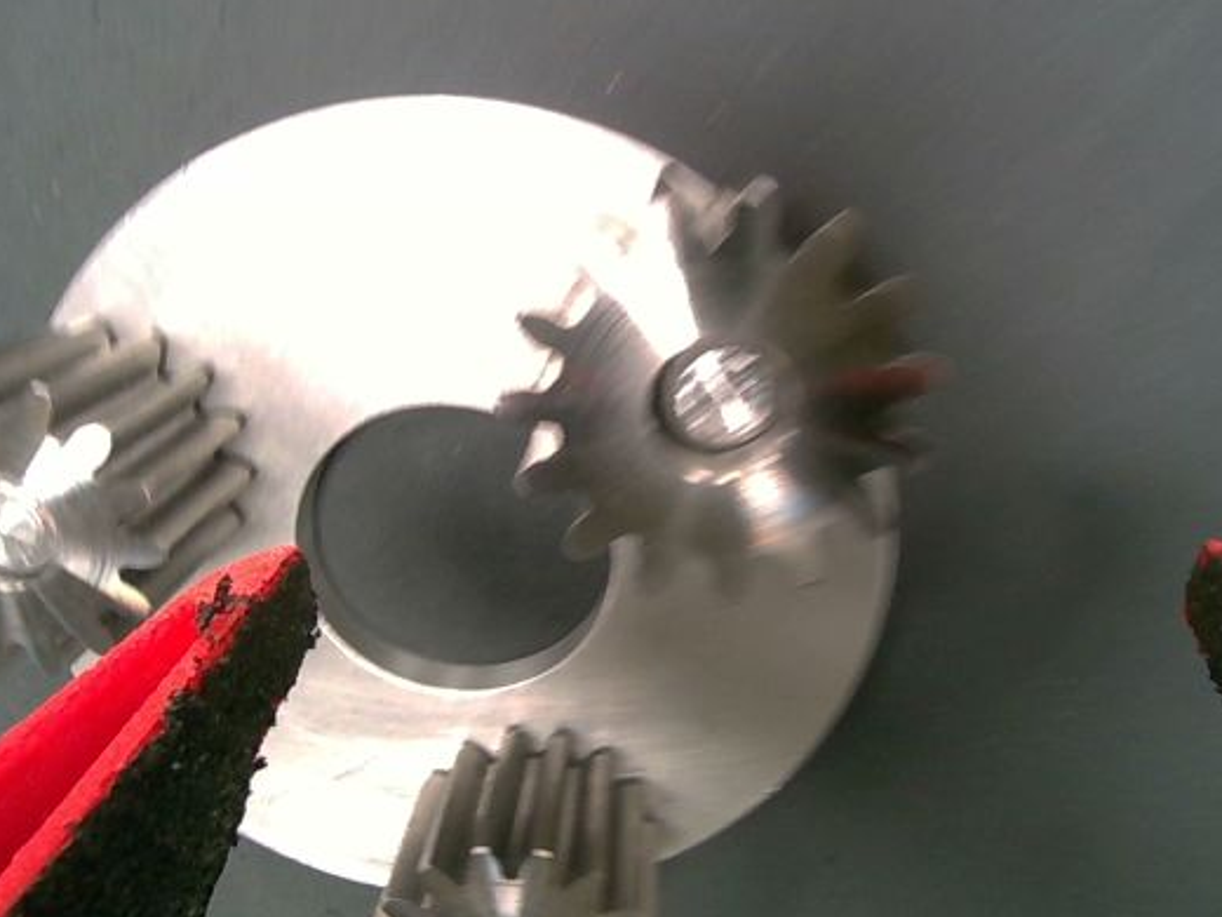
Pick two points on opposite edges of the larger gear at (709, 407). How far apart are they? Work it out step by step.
True size: about 4.7 cm
Opposite edges: (568, 550), (852, 265)
Apparent size = sqrt((852 - 568)^2 + (550 - 265)^2) = 402 px
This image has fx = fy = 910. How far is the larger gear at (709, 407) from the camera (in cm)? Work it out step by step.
Depth = focal length * true size / apparent size = 910 * 4.7 / 402 = 10.6 cm
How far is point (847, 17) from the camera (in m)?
0.123
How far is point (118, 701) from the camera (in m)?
0.071
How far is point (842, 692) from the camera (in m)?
0.150
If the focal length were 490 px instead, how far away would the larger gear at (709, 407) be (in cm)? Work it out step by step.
Depth = focal length * true size / apparent size = 490 * 4.7 / 402 = 5.7 cm
